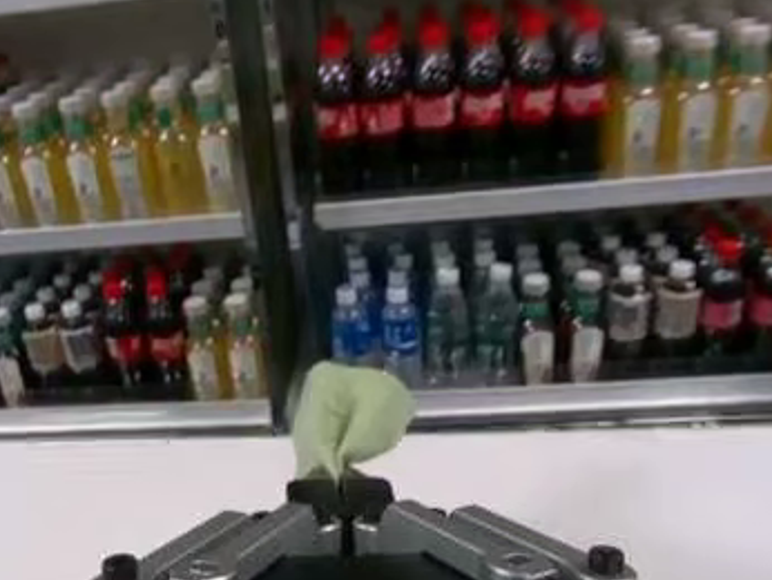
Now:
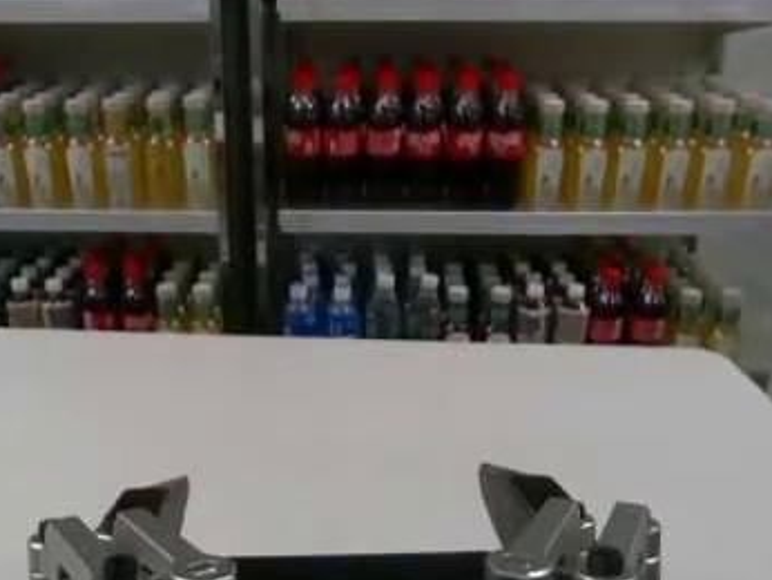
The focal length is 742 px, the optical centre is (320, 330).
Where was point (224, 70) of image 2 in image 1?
[232, 43]
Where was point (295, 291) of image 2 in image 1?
[342, 295]
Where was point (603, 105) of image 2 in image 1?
[709, 38]
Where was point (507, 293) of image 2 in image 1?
[595, 278]
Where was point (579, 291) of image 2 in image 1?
[685, 269]
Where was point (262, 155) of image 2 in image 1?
[287, 141]
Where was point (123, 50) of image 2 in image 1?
[127, 31]
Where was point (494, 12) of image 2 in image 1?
out of view
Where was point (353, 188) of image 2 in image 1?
[401, 170]
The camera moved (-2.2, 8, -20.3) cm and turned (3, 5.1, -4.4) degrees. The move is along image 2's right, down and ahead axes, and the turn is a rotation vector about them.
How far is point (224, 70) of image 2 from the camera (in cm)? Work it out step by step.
Match in image 1: (232, 43)
Lens distortion: small
Without the rotation = (232, 43) rotated by (-3, -5.1, 4.4) degrees = (187, 75)
Disparity in x = 187 - 224 = -37 px
Pixels from centre = 187 - 320 = -133 px
Depth = (focal length * move right - pixels from centre * move ahead) / disparity = (742 * (-2.2) - (-133) * (-20.3)) / (-37) = (-1632.4 - 2699.9) / (-37) = -4332.3 / (-37) = 117.1 cm
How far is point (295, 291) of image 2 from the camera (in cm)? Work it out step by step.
Match in image 1: (342, 295)
Lens distortion: small
Without the rotation = (342, 295) rotated by (-3, -5.1, 4.4) degrees = (277, 333)
Disparity in y = 333 - 291 = 42 px
Pixels from centre = 333 - 330 = 3 px
Depth = (focal length * move down - pixels from centre * move ahead) / disparity = (742 * 8 - 3 * (-20.3)) / 42 = (5936 - (-60.9)) / 42 = 5996.9 / 42 = 142.8 cm
